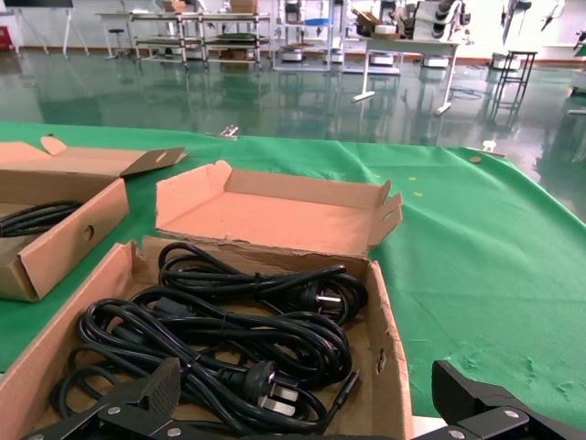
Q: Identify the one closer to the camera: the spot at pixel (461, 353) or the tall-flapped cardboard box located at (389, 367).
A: the tall-flapped cardboard box located at (389, 367)
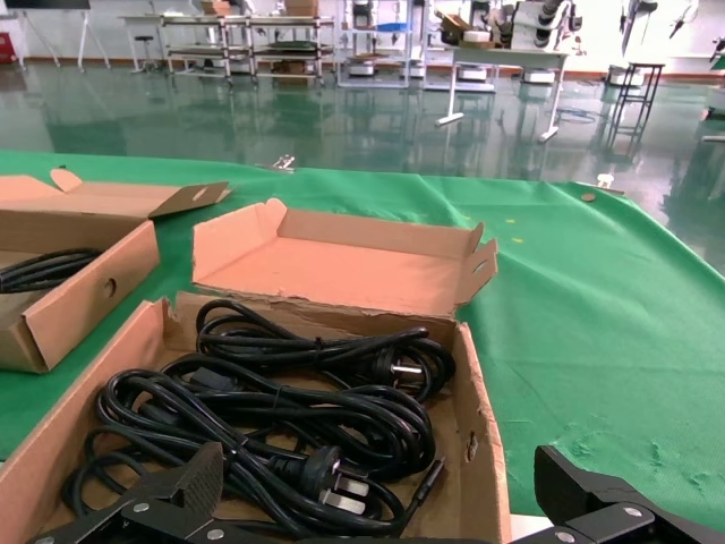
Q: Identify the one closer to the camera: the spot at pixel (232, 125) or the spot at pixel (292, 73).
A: the spot at pixel (232, 125)
